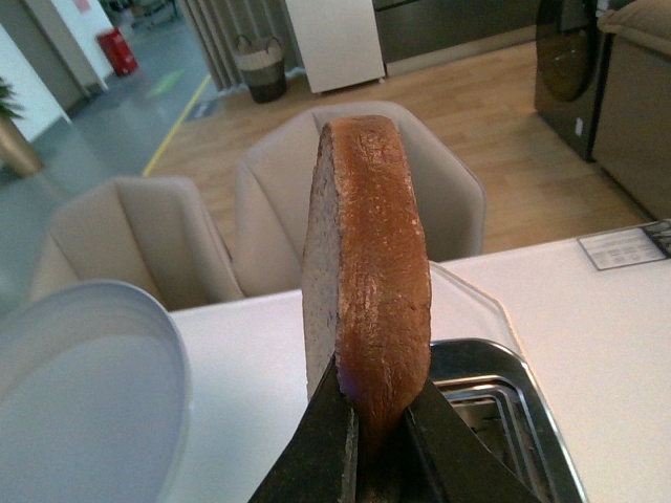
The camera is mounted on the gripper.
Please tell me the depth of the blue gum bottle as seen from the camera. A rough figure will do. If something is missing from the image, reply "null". null
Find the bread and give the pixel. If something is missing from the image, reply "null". <367, 262>
